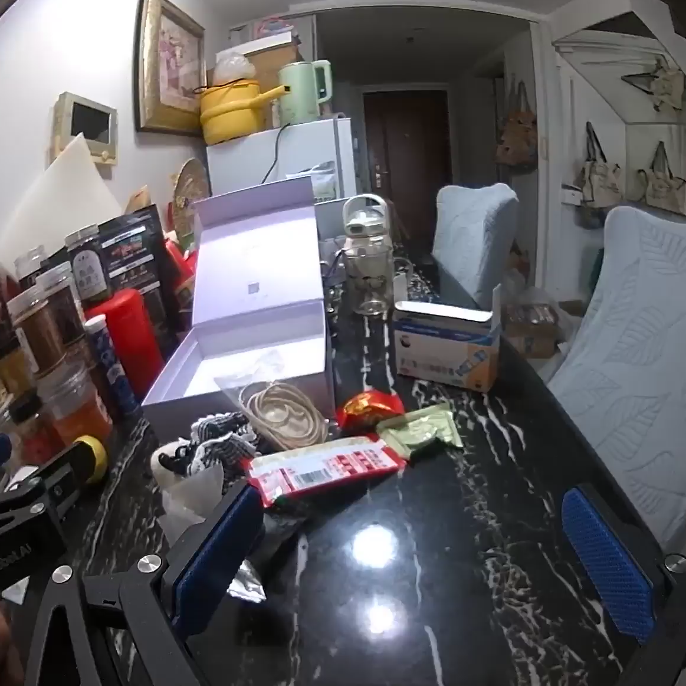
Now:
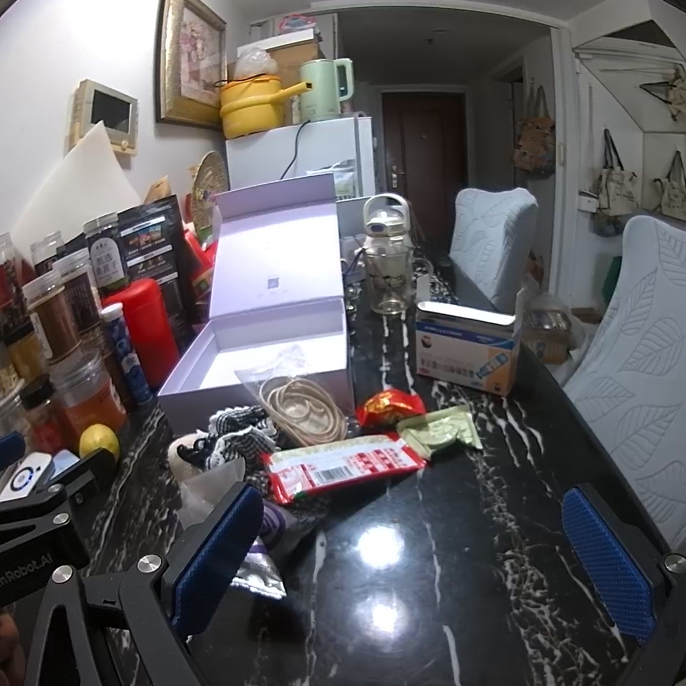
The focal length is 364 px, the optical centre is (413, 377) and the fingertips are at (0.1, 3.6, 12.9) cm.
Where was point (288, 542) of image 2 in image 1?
[268, 546]
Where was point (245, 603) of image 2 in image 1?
[232, 607]
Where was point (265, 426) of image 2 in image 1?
[246, 431]
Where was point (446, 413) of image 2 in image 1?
[425, 412]
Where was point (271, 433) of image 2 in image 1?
[251, 438]
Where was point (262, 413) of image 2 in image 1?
[242, 419]
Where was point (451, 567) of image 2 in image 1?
[432, 567]
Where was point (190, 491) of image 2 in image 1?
[171, 498]
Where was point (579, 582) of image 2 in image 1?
[563, 579]
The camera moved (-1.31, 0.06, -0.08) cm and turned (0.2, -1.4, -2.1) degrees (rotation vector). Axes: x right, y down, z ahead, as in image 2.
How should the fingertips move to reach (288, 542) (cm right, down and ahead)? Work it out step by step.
Match in image 1: (268, 546)
Lens distortion: too large to triangulate
Depth ≈ 23.7 cm
Right of the camera ≈ -9.2 cm
Down from the camera ≈ 12.1 cm
From the fingertips = (right, down, depth) − fingertips = (-9.2, 12.1, 23.7) − (0.1, 3.6, 12.9) = (-9.3, 8.5, 10.8) cm
Between the fingers? no
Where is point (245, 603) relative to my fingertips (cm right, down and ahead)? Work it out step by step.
Match in image 1: (232, 607)
Lens distortion: too large to triangulate
Depth ≈ 20.1 cm
Right of the camera ≈ -11.9 cm
Down from the camera ≈ 16.1 cm
From the fingertips = (right, down, depth) − fingertips = (-11.9, 16.1, 20.1) − (0.1, 3.6, 12.9) = (-12.0, 12.5, 7.2) cm
Between the fingers? no
